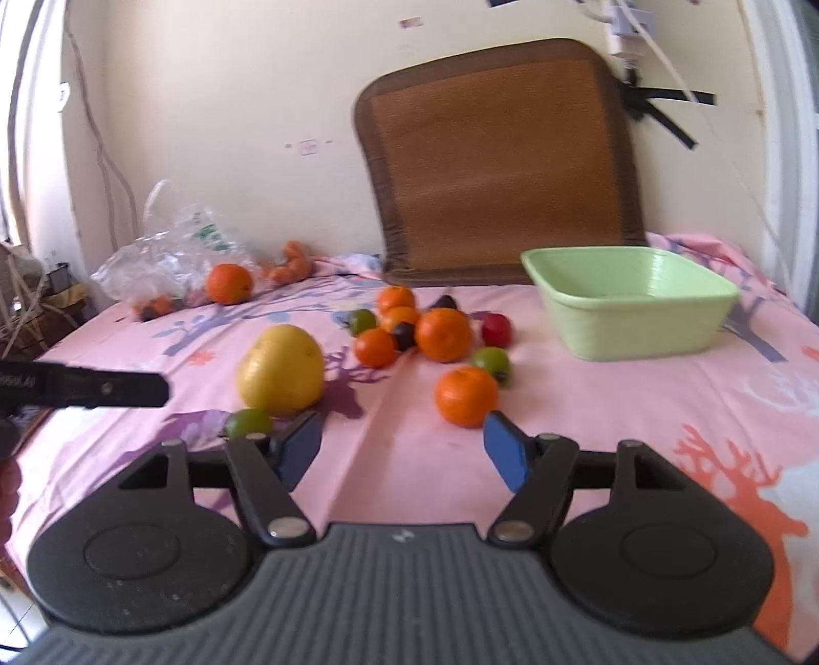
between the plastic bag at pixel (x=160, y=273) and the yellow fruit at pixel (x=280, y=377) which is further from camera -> The plastic bag is more distant.
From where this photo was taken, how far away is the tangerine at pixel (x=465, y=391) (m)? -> 0.22 meters.
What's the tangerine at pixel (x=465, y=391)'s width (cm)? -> 4 centimeters, roughly.
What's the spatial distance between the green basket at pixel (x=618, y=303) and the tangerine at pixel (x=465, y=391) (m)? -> Roughly 0.12 meters in a straight line.
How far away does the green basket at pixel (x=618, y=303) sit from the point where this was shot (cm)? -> Around 22 centimeters.
